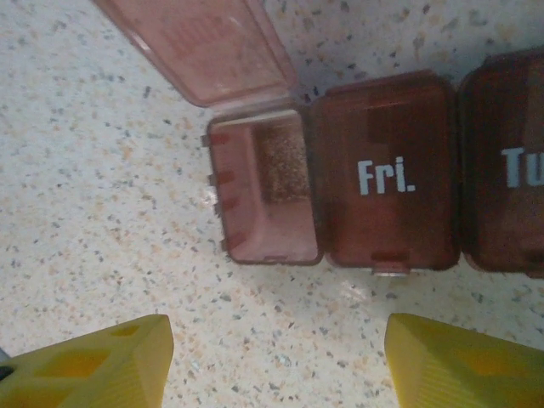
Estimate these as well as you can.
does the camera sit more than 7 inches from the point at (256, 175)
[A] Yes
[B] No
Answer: B
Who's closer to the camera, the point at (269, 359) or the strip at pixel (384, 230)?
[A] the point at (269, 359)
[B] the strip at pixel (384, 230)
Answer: B
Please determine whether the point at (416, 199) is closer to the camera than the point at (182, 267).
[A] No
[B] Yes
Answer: B
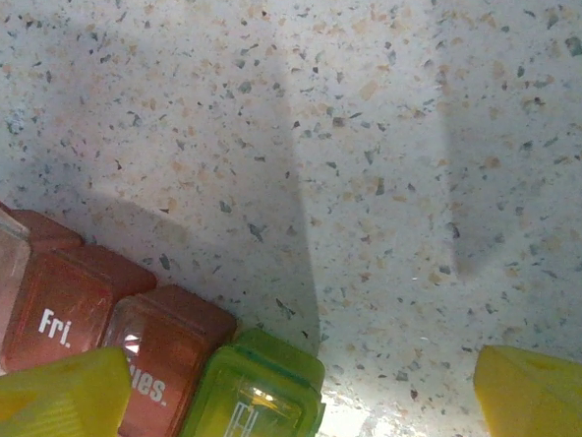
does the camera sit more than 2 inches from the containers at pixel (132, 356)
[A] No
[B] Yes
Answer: B
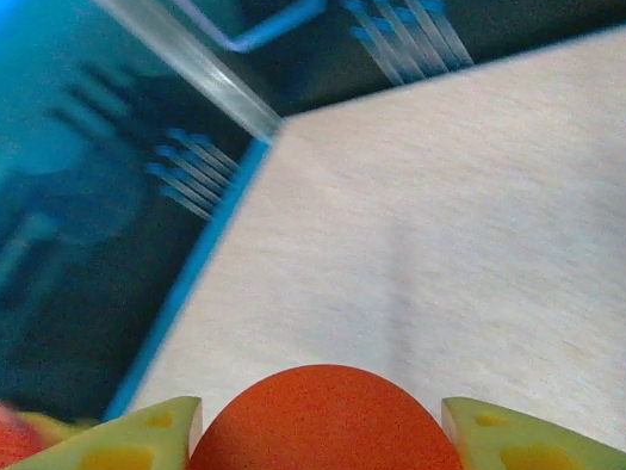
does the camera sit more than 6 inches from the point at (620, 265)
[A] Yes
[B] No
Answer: A
